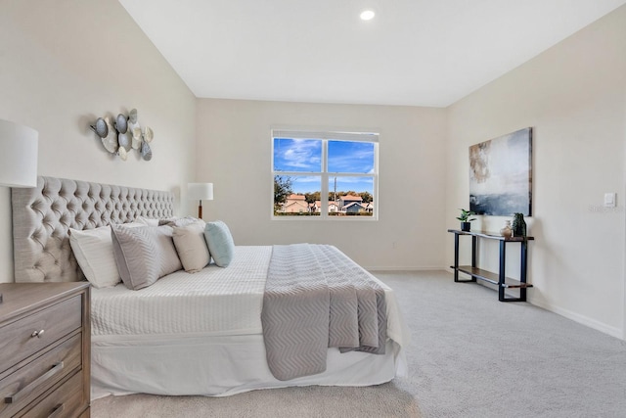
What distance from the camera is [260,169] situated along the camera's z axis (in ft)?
15.7

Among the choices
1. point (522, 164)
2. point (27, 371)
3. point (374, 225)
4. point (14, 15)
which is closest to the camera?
point (27, 371)

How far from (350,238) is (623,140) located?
3323 mm

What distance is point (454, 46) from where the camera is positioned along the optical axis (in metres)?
3.11

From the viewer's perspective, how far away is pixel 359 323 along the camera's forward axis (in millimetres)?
1735

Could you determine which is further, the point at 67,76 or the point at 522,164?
the point at 522,164

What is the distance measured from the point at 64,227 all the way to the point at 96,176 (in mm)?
563

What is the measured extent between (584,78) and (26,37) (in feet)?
14.0

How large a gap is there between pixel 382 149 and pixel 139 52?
3.57m

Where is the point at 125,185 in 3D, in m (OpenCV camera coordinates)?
(-1.62, -0.20, 2.60)

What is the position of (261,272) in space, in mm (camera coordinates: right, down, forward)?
(-375, 465, 2195)

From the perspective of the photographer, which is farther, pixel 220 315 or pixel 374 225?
pixel 374 225

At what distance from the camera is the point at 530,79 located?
11.2 feet

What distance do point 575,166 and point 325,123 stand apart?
3198 millimetres

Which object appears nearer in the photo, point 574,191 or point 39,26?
point 39,26

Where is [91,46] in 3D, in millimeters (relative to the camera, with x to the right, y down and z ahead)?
(-1562, -1145, 2119)

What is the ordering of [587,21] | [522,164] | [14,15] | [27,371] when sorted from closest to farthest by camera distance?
[27,371] → [14,15] → [587,21] → [522,164]

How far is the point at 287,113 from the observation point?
478 cm

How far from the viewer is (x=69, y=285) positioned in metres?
1.29

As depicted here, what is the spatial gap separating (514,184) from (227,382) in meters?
3.69

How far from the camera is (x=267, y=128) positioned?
475 cm

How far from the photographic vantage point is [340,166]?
198 inches

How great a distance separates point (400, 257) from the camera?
16.6ft
